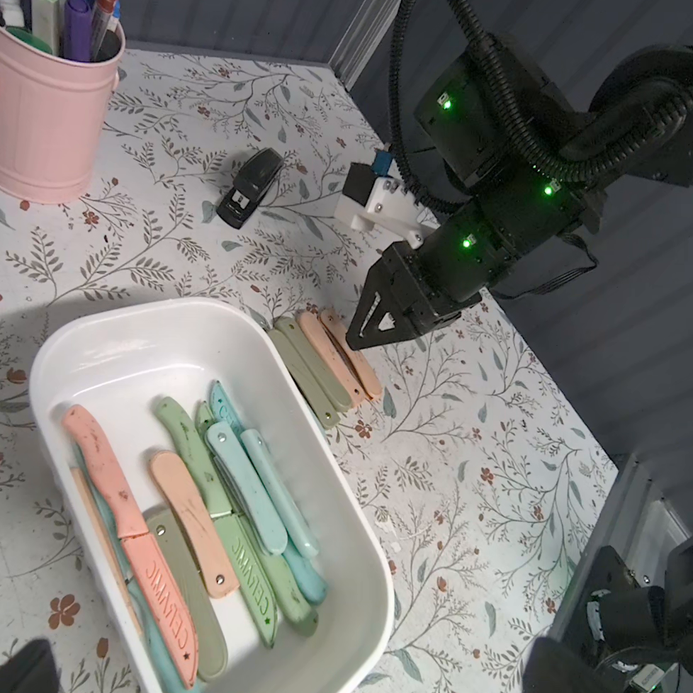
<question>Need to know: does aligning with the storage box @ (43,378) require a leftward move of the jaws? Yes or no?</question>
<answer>yes</answer>
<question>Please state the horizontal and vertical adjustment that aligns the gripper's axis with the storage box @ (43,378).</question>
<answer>It's 13.2 centimetres to the left and 2.2 centimetres down in the gripper's frame.</answer>
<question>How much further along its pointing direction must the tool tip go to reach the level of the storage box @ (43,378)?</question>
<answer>Something like 16.9 centimetres.</answer>
